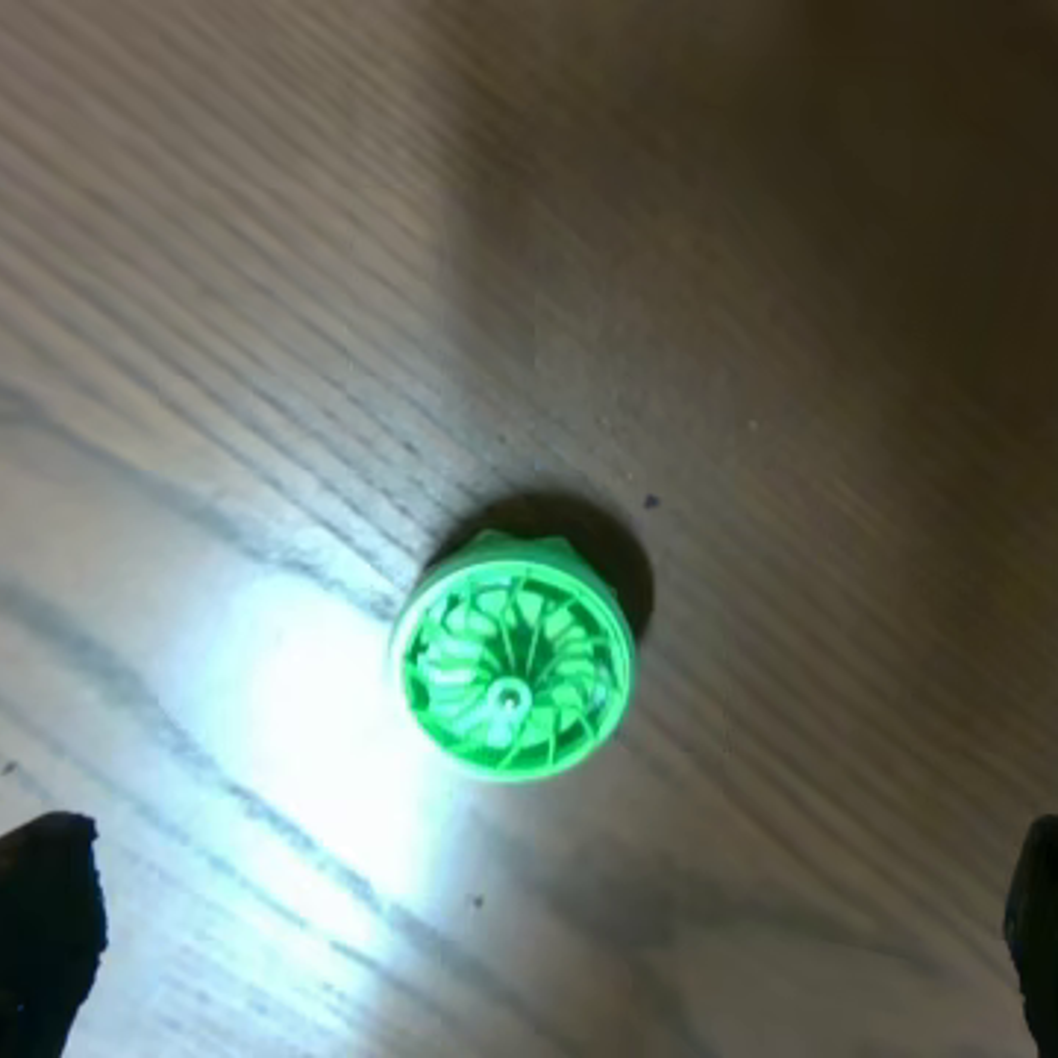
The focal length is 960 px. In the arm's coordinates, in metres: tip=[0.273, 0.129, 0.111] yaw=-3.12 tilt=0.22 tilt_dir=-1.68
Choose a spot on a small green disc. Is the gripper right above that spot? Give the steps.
Small green disc: pixel (512, 636)
Spot straight below the gripper: (522, 579)
Error right in the picture ≈ -0.002 m
Error up in the picture ≈ -0.013 m
Picture right, in the arm's axes = (cos(yaw), sin(yaw)) = (cos(-3.12), sin(-3.12)) = (-1.000, -0.022)
Picture up, in the arm's axes = (-sin(yaw), cos(yaw)) = (0.022, -1.000)
Move = error right × picture right + error up × picture up = -0.002 × (-1.000, -0.022) + (-0.013) × (0.022, -1.000) = (0.002, 0.013) m
Target = tip + move = (0.273, 0.129) + (0.002, 0.013) = (0.275, 0.142) m
Length of the move = √(0.002² + 0.013²) = 0.013 m
Lined up (within 0.02 m)? 0.013 < 0.02, so yes
